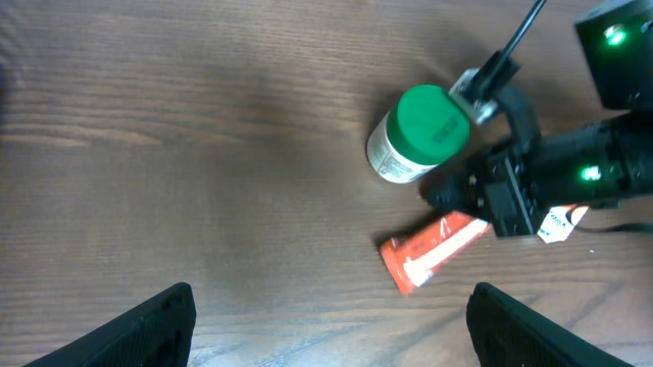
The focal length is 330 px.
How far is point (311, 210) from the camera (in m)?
0.315
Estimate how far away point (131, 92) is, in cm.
31.0
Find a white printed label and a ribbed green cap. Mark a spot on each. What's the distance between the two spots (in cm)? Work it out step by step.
White printed label: at (398, 169), depth: about 30.5 cm
Ribbed green cap: at (427, 127), depth: about 26.9 cm
Difference in the image plane: about 3.6 cm
Depth difference = 30.5 - 26.9 = 3.6 cm
Total distance = sqrt(difference in the image plane^2 + depth difference^2) = sqrt(3.6^2 + 3.6^2) = 5.1 cm
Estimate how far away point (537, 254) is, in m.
0.354
